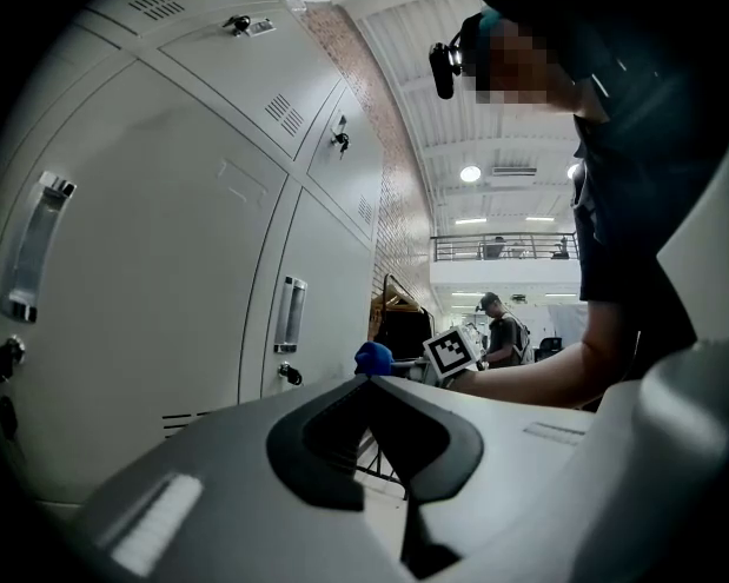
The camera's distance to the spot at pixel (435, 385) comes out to 250 mm.
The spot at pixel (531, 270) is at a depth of 3434 mm.
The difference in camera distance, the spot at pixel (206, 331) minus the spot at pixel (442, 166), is -3431 mm.
